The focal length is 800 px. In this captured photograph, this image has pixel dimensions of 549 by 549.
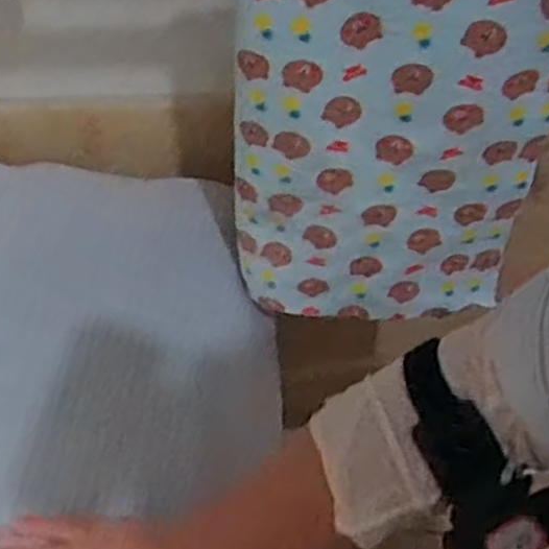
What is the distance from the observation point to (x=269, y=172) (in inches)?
19.79

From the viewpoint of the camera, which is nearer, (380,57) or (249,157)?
(380,57)

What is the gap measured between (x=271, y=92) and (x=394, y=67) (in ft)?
0.23

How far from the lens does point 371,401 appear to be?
41.4cm

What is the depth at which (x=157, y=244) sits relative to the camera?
59.9cm

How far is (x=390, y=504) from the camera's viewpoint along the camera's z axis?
0.41 metres

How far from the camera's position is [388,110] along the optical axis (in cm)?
46.0

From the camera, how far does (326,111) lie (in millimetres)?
461

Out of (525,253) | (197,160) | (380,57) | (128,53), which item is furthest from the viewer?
(525,253)

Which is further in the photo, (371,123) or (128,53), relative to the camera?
(128,53)

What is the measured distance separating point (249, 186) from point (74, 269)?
5.78 inches

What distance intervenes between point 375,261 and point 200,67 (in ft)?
0.71

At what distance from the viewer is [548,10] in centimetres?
40.6

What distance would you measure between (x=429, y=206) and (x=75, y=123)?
1.052 ft

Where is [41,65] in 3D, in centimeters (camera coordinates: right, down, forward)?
(-18.7, -16.8, 62.7)

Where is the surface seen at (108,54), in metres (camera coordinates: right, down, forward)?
(-0.132, -0.174, 0.621)

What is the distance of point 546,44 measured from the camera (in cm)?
42.6

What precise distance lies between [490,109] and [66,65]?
343 millimetres

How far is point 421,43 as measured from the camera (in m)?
0.43

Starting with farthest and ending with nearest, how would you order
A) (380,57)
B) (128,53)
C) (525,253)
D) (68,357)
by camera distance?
(525,253) → (128,53) → (68,357) → (380,57)

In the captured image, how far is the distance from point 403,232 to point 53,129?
0.32 m

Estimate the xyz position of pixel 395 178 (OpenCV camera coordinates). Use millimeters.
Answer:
(74, -60, 498)
